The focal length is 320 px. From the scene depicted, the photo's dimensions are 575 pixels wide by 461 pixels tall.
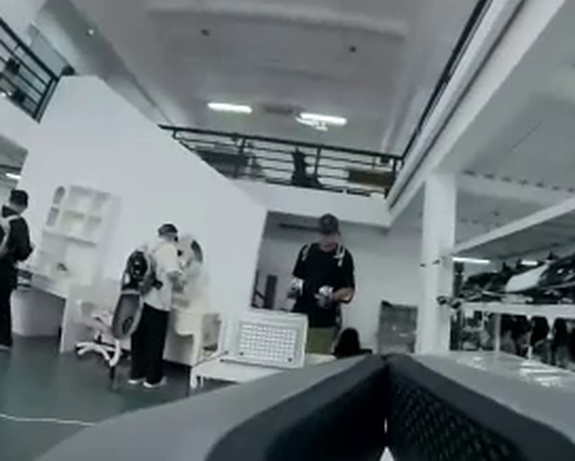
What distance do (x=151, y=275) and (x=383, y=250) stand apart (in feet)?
12.996

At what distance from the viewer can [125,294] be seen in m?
3.031

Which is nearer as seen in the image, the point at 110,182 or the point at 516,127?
the point at 516,127

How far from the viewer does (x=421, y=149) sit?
2.887 m

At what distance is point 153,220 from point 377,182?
347.3 cm

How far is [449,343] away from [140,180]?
3812 mm

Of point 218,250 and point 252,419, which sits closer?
point 252,419

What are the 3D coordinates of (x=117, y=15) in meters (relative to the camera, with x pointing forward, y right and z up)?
(4.828, -3.160, 3.507)

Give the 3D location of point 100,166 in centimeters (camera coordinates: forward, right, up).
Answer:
(397.1, -238.9, 74.7)

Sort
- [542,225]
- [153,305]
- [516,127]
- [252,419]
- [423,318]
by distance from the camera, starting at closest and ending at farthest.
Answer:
1. [252,419]
2. [542,225]
3. [516,127]
4. [423,318]
5. [153,305]

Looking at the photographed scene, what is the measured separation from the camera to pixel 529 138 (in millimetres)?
2188

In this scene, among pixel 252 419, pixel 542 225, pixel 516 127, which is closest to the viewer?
pixel 252 419

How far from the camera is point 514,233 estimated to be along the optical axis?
1407 mm

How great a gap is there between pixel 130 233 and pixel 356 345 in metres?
4.220

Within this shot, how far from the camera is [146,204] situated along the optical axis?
385.6 cm

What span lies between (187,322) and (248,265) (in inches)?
34.89

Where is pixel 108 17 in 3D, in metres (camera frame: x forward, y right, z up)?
(4.739, -3.253, 3.407)

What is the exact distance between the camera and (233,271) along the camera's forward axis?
3702mm

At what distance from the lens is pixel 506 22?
1238mm

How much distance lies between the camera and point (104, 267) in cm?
370.8

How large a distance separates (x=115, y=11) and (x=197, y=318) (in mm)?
5143

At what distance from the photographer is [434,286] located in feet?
8.333

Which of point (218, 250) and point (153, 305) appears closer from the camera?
point (153, 305)
